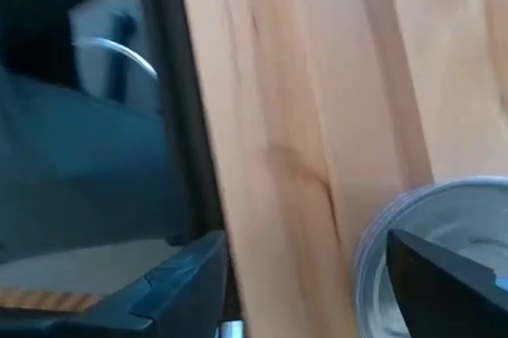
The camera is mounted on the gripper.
Laterally, the albacore tuna can at (486, 215) lies away from the gripper tips by 6.4 cm to the right.
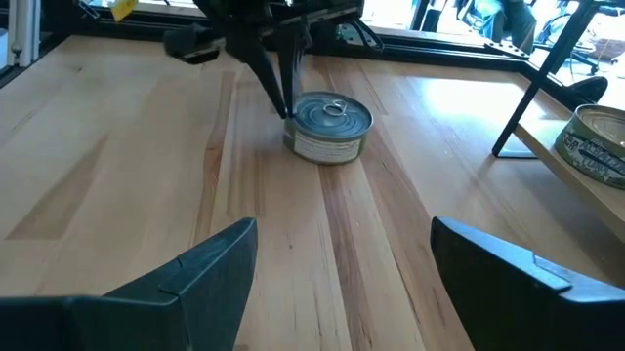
Laterally, the can at (328, 126) lies away from the gripper tips by 0.2 cm to the left.
